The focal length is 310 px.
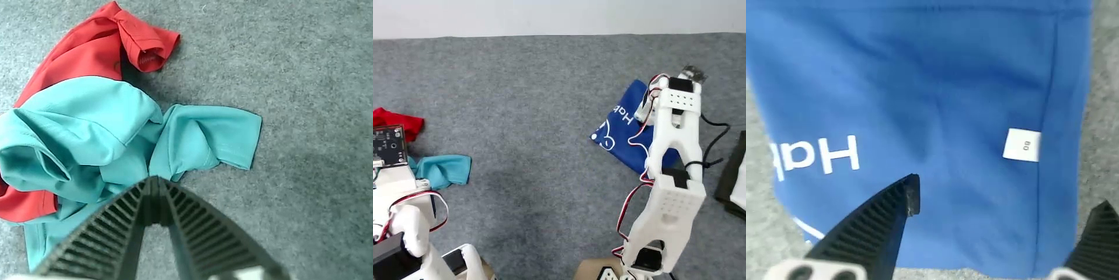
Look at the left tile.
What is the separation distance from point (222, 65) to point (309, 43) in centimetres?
9.3

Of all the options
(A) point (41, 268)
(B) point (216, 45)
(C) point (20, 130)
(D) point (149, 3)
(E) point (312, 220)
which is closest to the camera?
(A) point (41, 268)

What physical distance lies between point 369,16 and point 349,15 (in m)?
0.019

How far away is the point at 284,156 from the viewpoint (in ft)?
0.965

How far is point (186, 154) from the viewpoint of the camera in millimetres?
280

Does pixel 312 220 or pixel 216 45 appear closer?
pixel 312 220

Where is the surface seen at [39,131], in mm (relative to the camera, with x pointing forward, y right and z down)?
(229, -110, -7)

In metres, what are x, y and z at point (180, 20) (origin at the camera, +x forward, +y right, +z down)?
(0.367, -0.008, -0.143)

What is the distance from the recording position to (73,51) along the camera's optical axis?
284 mm

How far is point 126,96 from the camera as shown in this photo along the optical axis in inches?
10.02

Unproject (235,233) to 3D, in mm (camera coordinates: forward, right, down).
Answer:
(97, 15, 29)

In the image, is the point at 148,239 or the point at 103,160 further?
the point at 148,239

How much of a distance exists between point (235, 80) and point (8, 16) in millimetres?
336

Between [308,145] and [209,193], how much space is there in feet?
0.338

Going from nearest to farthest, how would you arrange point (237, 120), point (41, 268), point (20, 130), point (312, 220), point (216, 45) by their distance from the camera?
1. point (41, 268)
2. point (20, 130)
3. point (312, 220)
4. point (237, 120)
5. point (216, 45)

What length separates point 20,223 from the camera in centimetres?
28.2

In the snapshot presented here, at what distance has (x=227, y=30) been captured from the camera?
350mm

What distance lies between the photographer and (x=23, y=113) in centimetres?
22.9

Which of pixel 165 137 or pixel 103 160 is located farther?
pixel 165 137

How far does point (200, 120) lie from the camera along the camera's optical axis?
0.302m

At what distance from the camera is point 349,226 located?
267mm

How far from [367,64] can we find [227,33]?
0.474 feet

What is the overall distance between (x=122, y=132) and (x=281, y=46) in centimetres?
20.1
